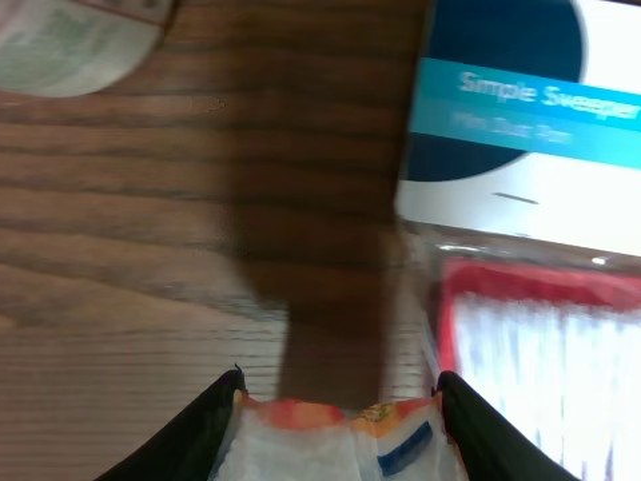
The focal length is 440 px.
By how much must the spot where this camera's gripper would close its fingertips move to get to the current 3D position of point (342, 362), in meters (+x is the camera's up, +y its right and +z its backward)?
(-0.005, 0.004, -0.043)

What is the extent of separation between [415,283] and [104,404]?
0.357 feet

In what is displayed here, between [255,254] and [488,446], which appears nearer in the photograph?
[488,446]

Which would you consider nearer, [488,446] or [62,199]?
[488,446]

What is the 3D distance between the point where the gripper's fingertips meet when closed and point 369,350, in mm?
44

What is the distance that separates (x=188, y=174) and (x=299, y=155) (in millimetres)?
35

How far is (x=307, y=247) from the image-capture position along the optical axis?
13.5cm

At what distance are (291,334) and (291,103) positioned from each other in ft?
0.233

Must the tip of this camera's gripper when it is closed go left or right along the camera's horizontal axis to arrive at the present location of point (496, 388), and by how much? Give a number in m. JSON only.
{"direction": "right", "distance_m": 0.051}

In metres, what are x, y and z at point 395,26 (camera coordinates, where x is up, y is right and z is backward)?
(0.062, 0.022, -0.124)

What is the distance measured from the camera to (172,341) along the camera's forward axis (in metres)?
0.142

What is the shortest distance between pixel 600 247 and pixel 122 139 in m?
0.150

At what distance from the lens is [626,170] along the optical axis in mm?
123

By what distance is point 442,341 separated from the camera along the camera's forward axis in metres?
0.135

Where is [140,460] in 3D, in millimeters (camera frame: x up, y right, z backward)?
(-30, -24, -59)

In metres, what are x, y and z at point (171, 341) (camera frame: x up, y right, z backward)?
(-0.033, -0.048, -0.142)

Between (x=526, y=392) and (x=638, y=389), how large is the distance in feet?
0.117

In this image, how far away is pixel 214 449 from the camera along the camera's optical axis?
7.4cm

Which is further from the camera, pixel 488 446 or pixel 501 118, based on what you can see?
pixel 501 118

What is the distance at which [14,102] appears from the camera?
0.444 ft

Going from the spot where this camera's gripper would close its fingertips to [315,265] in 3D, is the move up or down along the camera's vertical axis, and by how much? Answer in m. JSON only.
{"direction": "up", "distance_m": 0.026}

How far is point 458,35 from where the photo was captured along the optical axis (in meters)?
0.121

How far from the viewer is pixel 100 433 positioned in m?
0.146

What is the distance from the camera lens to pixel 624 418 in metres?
0.131

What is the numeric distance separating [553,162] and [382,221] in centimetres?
5.3
